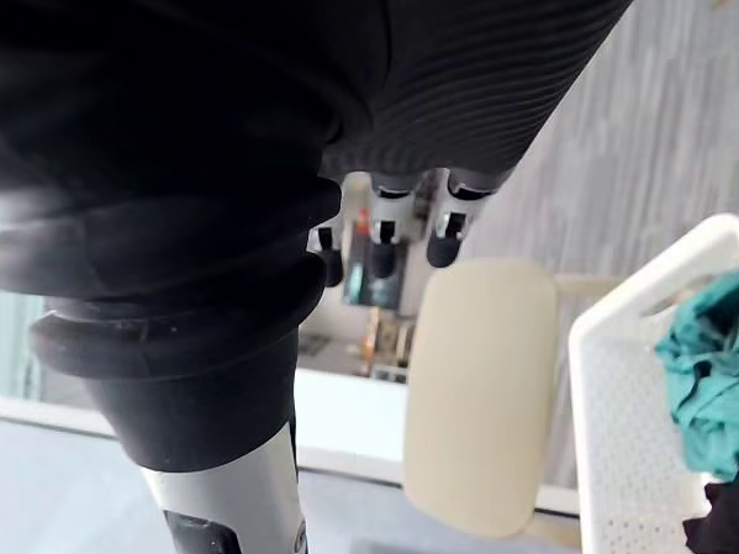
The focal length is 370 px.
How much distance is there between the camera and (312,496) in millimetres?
640

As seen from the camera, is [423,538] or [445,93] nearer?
[445,93]

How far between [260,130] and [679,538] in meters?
0.534

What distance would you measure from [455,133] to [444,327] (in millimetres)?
483

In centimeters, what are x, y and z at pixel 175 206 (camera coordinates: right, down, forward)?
(-2.5, -0.9, 4.9)

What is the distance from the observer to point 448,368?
531 mm

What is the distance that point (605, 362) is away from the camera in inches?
17.90

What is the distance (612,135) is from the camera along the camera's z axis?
1285 mm

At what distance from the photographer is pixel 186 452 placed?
64mm

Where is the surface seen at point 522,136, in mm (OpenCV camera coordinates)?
(34, -31, 85)

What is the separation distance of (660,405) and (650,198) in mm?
865

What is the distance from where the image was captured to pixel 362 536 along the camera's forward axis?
632 mm

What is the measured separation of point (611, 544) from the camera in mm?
376

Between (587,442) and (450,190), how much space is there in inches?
16.81

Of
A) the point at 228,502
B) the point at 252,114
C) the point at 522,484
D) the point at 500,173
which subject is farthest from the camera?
the point at 522,484

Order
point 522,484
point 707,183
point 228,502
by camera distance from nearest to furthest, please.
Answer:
point 228,502
point 522,484
point 707,183

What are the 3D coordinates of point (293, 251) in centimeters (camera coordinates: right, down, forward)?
(-1.3, -0.4, 6.4)

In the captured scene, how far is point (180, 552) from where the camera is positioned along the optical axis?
7.8 centimetres

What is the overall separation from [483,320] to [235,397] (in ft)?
1.621

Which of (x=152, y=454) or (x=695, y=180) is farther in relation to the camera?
(x=695, y=180)

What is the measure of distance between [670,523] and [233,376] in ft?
1.684

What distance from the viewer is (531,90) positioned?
0.228 feet

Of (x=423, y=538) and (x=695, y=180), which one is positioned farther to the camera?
(x=695, y=180)
